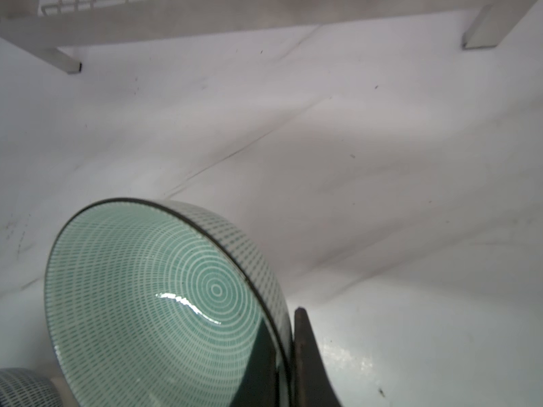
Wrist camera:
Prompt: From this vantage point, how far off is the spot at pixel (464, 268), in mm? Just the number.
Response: 138

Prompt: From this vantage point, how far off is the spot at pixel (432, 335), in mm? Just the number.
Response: 141

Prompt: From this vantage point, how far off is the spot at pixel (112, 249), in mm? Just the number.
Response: 109

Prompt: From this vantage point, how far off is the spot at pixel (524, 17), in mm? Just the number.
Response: 134

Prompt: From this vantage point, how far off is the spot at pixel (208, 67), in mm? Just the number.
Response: 199

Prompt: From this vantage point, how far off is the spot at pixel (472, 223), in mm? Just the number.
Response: 138

